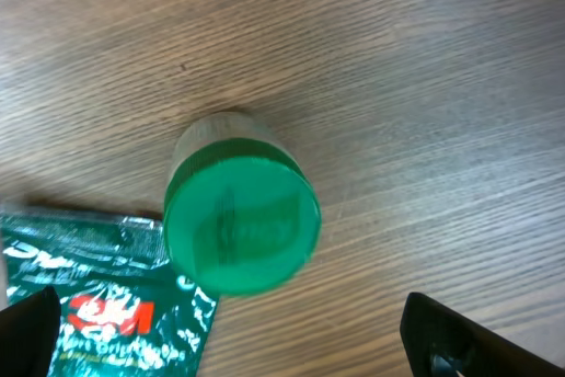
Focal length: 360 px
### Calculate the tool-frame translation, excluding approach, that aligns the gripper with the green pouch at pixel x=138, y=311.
left 64 mm and down 114 mm

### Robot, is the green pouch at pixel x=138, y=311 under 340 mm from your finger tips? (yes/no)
yes

